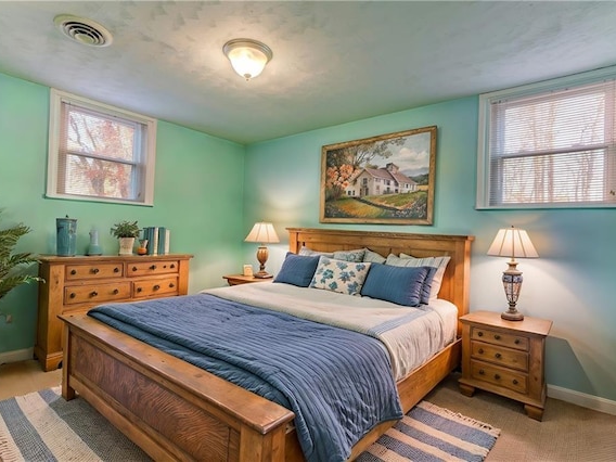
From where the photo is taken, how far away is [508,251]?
104 inches

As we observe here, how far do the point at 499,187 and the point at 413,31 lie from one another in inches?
62.3

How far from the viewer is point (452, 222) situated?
3248 mm

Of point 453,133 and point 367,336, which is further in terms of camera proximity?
point 453,133

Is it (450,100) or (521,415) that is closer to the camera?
(521,415)

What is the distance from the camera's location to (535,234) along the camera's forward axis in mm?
2824

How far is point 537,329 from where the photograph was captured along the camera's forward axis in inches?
96.4

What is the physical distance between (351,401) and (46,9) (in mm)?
2704

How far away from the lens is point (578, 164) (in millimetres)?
2679

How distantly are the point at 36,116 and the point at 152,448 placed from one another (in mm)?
3035

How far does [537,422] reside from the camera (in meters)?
2.33

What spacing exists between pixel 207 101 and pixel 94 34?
1220 millimetres

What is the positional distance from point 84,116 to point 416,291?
141 inches

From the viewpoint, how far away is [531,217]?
2845mm

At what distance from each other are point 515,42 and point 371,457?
2.64 meters

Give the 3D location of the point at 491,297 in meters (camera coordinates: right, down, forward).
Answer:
(1.57, 0.57, 3.02)

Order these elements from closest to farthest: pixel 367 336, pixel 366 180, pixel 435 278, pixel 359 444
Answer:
pixel 359 444 → pixel 367 336 → pixel 435 278 → pixel 366 180

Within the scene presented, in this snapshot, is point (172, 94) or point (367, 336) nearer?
point (367, 336)

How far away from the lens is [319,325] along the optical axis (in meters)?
2.14

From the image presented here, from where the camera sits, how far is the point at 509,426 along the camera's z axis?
2.26 m

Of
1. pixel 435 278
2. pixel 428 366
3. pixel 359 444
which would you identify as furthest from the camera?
pixel 435 278

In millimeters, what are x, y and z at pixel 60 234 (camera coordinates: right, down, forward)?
(-2225, 34, 3029)

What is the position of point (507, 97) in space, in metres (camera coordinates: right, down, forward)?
(1.68, -1.13, 2.98)
